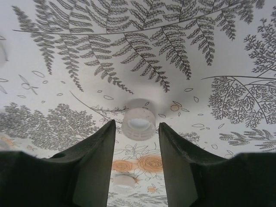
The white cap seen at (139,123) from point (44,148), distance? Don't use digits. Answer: Five inches
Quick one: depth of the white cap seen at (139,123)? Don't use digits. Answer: Six inches
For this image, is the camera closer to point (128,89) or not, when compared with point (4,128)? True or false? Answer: True
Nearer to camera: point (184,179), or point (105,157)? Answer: Point (184,179)
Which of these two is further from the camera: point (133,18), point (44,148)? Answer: Point (44,148)
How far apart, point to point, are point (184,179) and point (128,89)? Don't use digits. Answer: Four inches
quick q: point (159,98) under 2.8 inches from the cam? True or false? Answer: False
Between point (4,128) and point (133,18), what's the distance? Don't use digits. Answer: Seven inches
